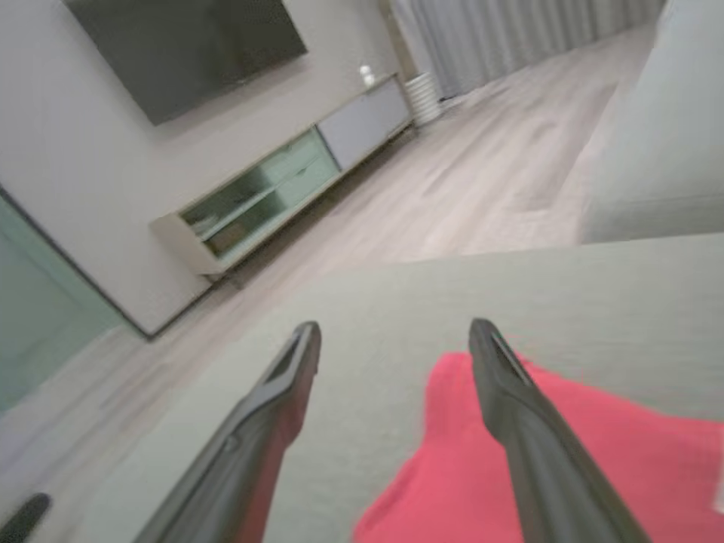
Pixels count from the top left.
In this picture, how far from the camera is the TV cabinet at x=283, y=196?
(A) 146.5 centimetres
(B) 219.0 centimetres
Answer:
B
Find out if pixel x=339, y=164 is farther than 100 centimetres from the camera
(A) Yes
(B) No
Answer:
A
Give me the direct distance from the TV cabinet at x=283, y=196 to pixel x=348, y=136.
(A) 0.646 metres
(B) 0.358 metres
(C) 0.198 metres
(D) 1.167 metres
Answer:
A
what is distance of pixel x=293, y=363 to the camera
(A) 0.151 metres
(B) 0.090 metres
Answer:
B
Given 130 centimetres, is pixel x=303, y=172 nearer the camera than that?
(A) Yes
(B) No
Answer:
B
